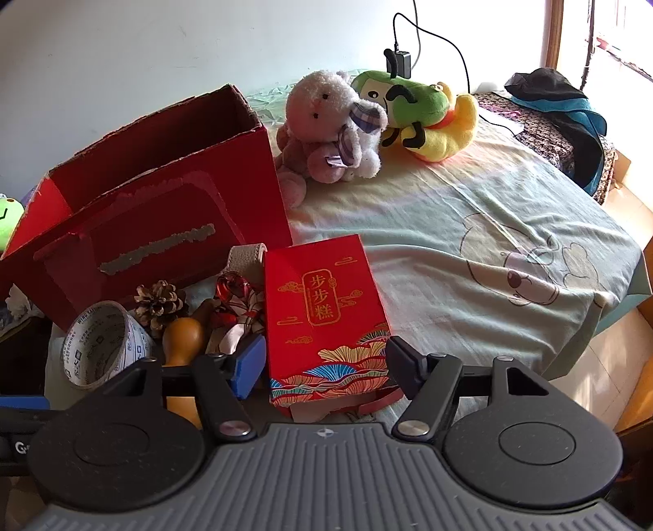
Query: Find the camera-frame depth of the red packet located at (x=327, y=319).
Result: 201 millimeters
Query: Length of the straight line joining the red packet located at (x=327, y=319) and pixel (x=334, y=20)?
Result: 784 millimeters
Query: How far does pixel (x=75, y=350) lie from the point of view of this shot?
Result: 192 millimeters
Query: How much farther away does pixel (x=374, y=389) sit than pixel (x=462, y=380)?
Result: 83 millimeters
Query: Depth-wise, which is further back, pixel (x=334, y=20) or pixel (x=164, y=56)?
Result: pixel (x=334, y=20)
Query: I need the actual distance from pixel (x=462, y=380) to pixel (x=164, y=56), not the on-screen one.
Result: 800 millimeters
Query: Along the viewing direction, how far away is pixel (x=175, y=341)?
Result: 206 millimeters
